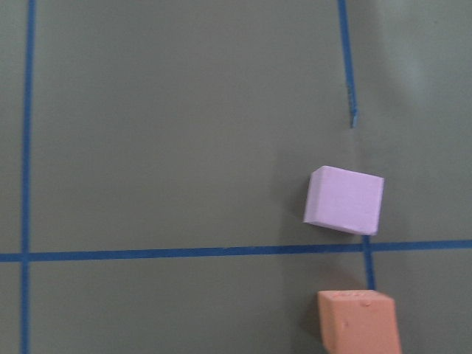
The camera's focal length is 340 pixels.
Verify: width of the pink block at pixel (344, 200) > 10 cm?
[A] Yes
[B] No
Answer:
B
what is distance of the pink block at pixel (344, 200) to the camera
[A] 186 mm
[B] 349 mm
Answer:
B
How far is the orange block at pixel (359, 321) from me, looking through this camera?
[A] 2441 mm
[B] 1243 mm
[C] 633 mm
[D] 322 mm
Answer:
D
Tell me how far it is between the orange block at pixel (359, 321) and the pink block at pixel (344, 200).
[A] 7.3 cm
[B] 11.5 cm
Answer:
B
